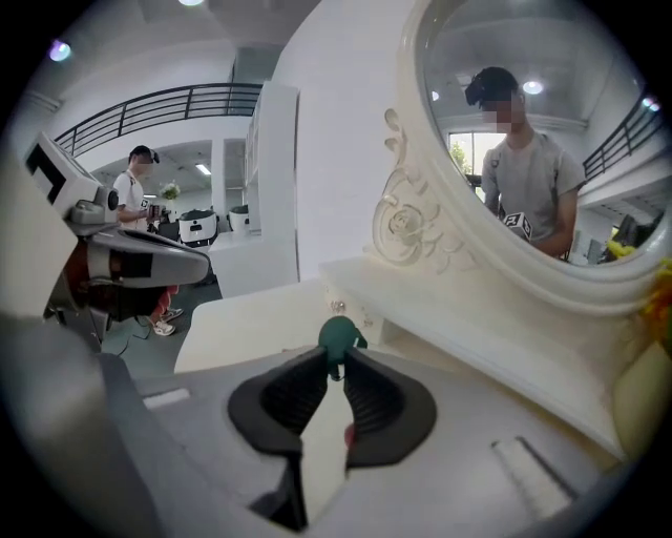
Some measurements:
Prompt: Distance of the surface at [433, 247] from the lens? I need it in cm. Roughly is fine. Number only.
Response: 24

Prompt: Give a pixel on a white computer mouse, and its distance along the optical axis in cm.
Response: no white computer mouse in this image

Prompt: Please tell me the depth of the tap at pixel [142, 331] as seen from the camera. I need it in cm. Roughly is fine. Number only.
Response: can't see any tap

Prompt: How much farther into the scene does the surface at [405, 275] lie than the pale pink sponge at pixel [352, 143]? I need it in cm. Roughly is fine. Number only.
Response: no pale pink sponge in this image

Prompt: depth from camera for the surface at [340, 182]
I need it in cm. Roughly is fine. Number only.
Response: 55

